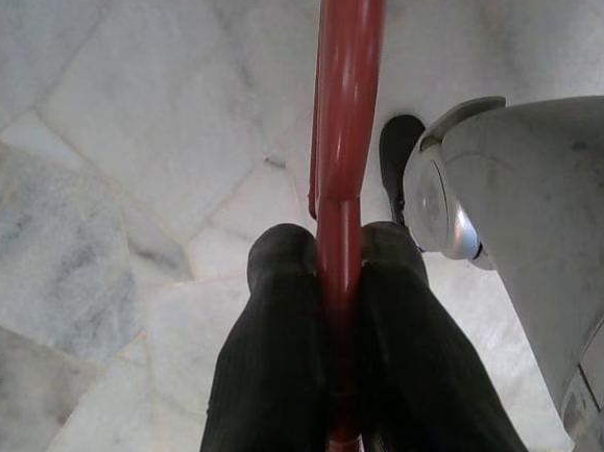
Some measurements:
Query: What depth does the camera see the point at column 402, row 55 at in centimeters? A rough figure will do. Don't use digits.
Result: fifty-six centimetres
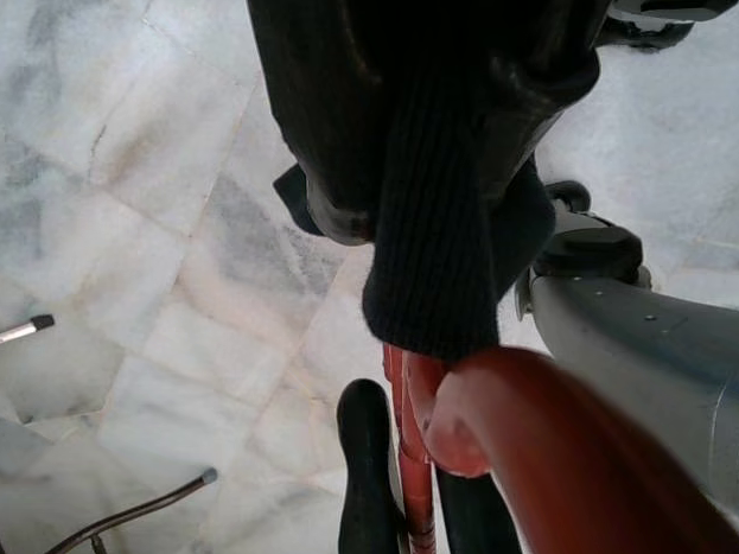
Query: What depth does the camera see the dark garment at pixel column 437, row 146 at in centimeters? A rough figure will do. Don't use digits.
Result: six centimetres
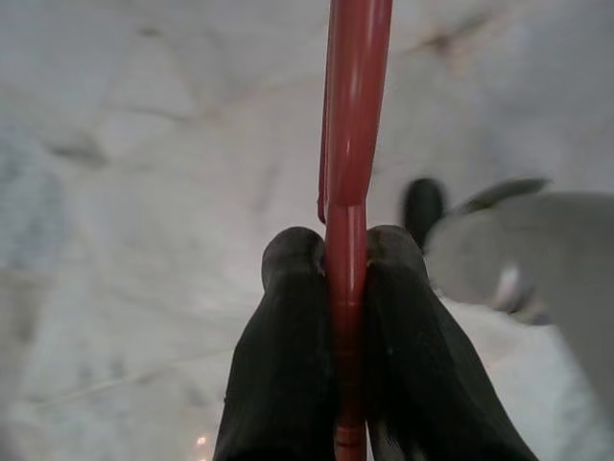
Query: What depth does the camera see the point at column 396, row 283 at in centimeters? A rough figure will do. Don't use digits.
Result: seven centimetres
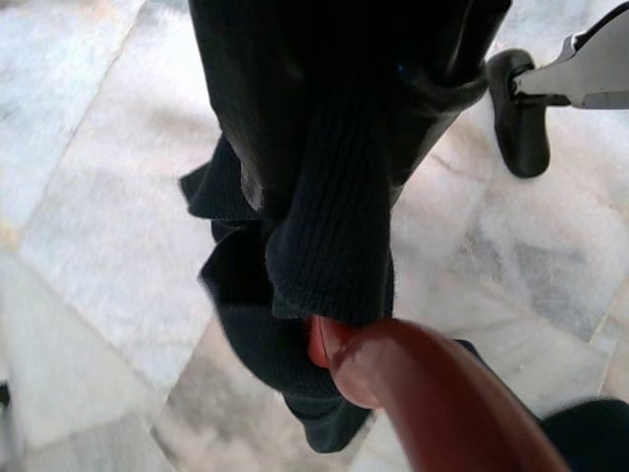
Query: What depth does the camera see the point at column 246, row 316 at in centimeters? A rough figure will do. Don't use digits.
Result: twelve centimetres
